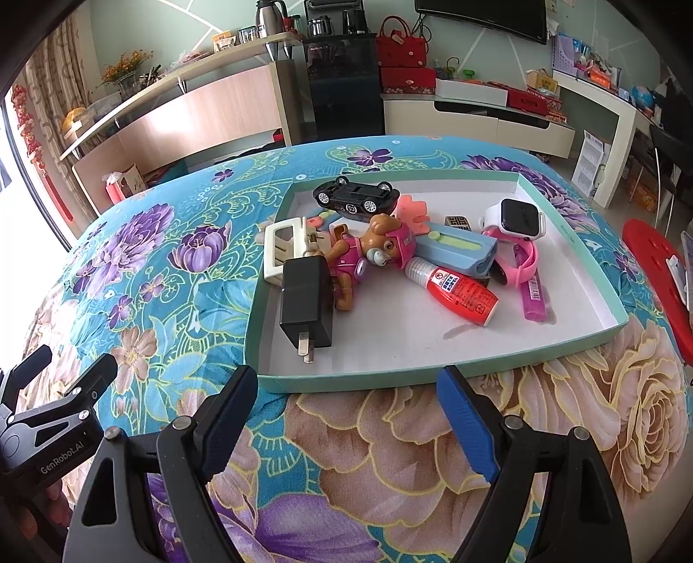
| line length the cream plastic holder at (282, 247) to the shallow teal tray at (277, 381) | 108 millimeters. |
| depth reading for the white smartwatch at (518, 219) | 181 millimeters. |
| the red-labelled bottle at (459, 292) - width | 26 millimeters. |
